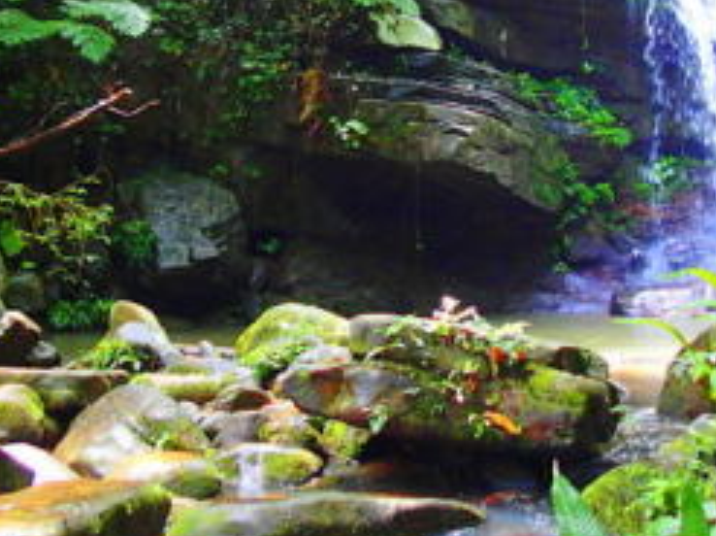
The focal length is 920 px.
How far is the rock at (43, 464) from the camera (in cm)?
438.3
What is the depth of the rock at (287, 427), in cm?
549.6
